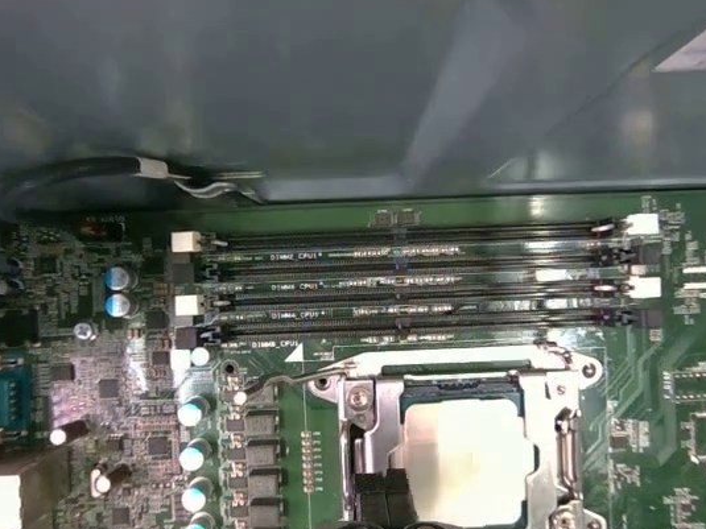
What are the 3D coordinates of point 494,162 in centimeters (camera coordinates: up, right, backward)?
(2.8, 3.9, -14.7)

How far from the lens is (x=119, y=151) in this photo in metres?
0.13

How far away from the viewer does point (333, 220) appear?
0.601 feet

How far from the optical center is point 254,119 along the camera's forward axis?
0.362 ft

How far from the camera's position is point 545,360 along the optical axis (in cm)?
18.1

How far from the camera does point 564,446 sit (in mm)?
176

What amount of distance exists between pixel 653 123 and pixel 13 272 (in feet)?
0.65

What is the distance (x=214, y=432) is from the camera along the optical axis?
0.591 feet

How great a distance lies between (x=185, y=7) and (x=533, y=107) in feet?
0.22

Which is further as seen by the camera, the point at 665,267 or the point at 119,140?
the point at 665,267

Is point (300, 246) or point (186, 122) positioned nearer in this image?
point (186, 122)

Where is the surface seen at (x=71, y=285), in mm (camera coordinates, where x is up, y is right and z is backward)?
(-7, -98, -182)

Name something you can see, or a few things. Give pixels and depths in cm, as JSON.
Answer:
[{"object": "cpu cover", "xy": [565, 442], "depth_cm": 17.6}, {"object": "motherboard", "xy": [103, 389], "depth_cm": 17.9}]

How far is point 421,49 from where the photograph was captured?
0.263 ft

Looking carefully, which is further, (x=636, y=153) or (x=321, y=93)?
(x=636, y=153)

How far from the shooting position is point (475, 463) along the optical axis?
0.569 feet

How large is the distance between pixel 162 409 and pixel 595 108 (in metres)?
0.16

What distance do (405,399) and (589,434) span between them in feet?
0.22
